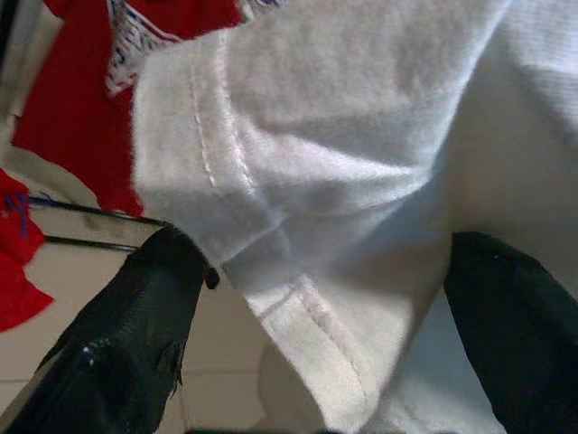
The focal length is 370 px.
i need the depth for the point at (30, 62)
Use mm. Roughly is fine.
842
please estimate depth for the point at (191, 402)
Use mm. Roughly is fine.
849
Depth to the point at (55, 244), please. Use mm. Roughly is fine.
896
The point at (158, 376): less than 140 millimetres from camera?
yes
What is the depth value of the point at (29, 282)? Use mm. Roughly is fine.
809
